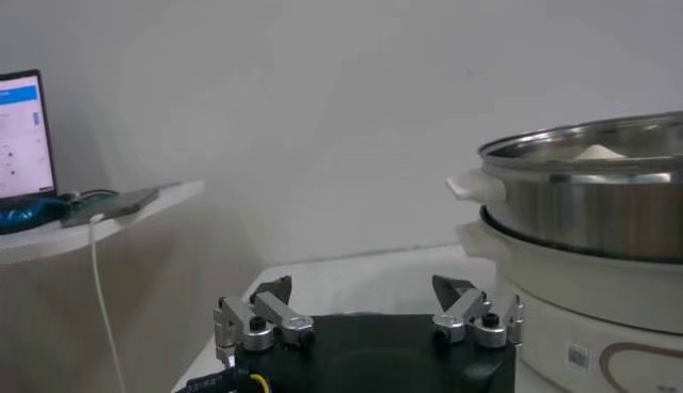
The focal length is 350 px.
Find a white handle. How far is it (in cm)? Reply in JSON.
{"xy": [477, 187], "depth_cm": 33.7}
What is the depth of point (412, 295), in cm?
54.6
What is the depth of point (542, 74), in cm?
62.8
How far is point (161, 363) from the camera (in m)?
0.865
